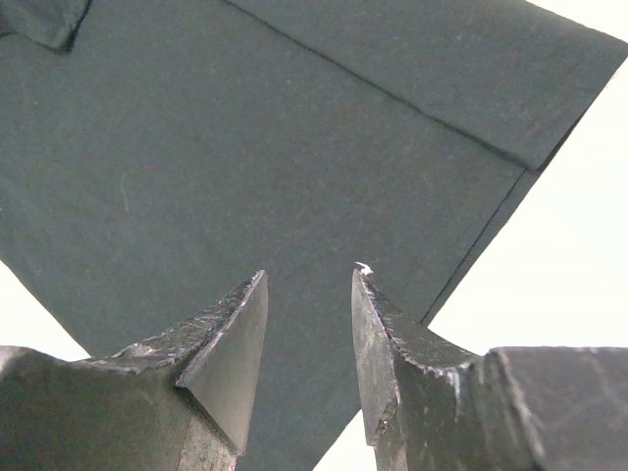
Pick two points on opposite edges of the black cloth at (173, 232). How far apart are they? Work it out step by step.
True span ≈ 32.7 cm
Edges: (84, 347), (313, 52)
Span in pixels = √((313 - 84)² + (347 - 52)²) = 373 px
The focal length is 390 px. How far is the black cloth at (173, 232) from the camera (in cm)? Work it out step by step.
Depth = focal length × true span / span in pixels = 390 × 32.7 / 373 = 34.2 cm
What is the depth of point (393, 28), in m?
0.29
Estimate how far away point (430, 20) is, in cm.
28.2
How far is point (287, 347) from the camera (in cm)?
30.0
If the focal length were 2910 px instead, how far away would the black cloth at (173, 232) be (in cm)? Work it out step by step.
Depth = focal length × true span / span in pixels = 2910 × 32.7 / 373 = 255.1 cm
